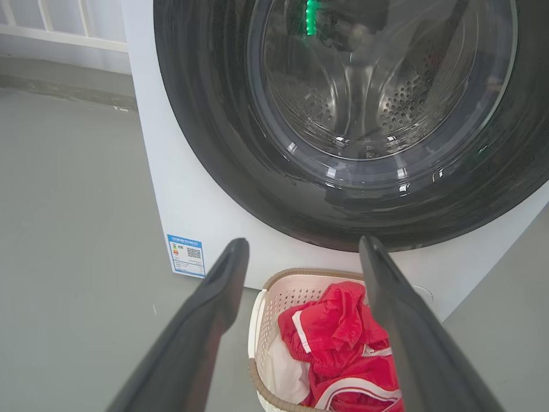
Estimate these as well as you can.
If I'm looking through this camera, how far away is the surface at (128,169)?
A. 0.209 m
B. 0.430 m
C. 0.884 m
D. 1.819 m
C.

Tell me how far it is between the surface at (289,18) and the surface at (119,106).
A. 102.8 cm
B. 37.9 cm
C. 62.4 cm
A.

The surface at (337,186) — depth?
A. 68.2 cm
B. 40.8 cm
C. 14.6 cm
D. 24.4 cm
B.

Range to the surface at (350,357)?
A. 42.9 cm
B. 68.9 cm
A.

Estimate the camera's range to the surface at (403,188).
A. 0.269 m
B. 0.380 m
B.

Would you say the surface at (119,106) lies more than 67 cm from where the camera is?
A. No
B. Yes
B.

